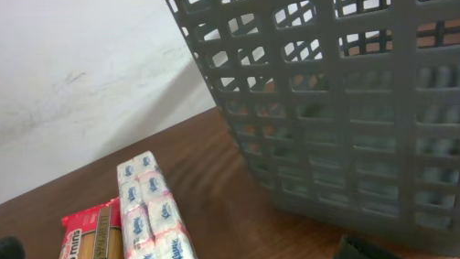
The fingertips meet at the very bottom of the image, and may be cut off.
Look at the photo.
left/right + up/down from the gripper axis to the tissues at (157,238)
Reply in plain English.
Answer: You'd move 2.8 centimeters left and 11.6 centimeters down.
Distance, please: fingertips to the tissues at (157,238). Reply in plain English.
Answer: Estimated at 17.7 centimeters.
